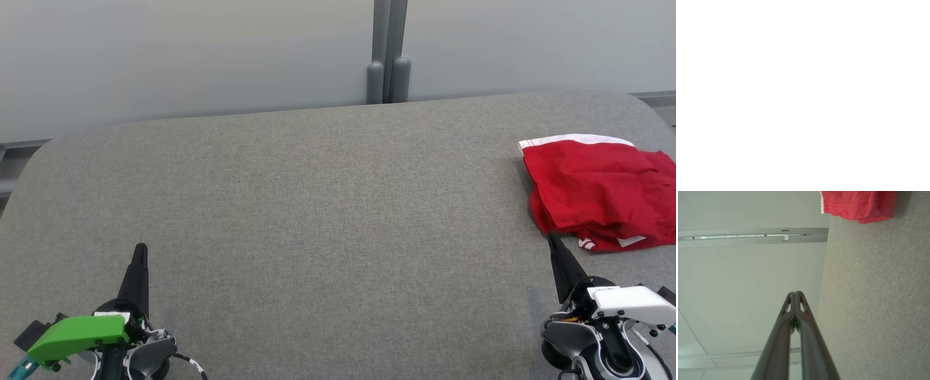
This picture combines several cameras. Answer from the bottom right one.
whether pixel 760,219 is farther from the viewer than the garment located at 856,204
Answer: Yes.
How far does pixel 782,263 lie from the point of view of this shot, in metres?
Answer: Around 0.727 metres.
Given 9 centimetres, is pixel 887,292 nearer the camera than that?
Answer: No.
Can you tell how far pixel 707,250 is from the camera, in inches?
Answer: Around 23.8 inches.
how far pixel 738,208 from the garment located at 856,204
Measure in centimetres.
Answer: Around 60.7 centimetres.
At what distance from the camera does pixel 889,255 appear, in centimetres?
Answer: Around 16.1 centimetres.
